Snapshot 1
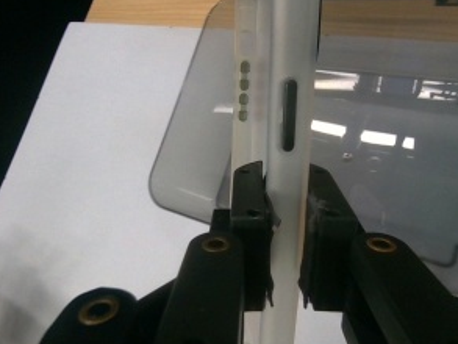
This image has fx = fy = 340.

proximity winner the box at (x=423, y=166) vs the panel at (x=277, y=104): panel
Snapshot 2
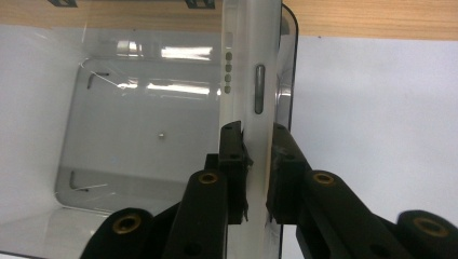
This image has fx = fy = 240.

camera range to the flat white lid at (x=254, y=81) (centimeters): 7.6
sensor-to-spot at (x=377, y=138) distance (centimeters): 21.7
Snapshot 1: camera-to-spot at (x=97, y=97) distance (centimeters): 45.3
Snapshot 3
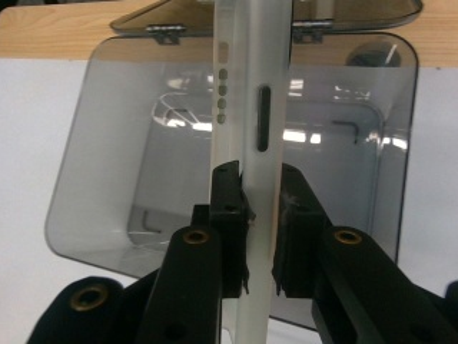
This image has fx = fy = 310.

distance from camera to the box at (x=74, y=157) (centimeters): 24.1
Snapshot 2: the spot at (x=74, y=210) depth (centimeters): 24.2
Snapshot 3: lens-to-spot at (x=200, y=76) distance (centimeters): 32.4
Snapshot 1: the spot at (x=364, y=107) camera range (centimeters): 29.2
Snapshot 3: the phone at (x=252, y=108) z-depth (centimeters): 7.6
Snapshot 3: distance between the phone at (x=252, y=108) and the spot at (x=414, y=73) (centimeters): 14.1
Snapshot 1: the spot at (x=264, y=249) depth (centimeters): 7.8
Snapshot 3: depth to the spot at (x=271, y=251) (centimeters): 8.6
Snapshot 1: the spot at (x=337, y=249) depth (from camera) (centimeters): 7.7
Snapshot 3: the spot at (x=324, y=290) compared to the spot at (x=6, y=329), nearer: spot at (x=324, y=290)
